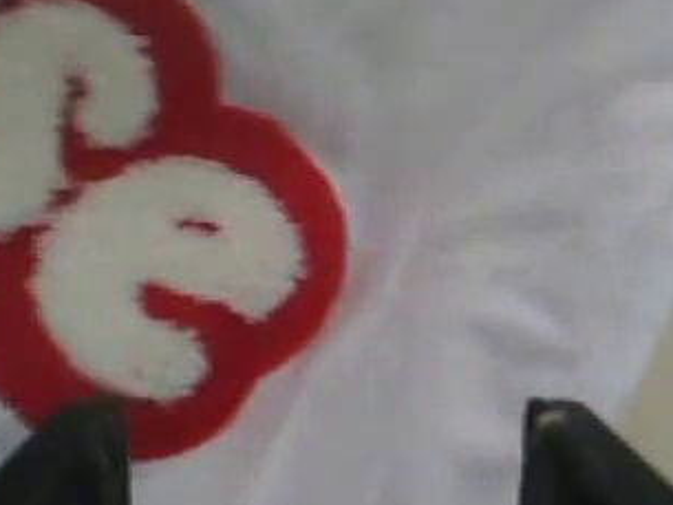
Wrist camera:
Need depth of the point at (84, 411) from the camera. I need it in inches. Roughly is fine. 4 in
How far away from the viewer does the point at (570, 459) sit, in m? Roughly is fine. 0.10 m
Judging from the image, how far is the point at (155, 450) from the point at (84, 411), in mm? 75 mm
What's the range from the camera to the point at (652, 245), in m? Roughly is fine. 0.22 m
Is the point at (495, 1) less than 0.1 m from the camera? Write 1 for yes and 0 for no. 0
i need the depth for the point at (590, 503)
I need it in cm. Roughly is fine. 10 cm
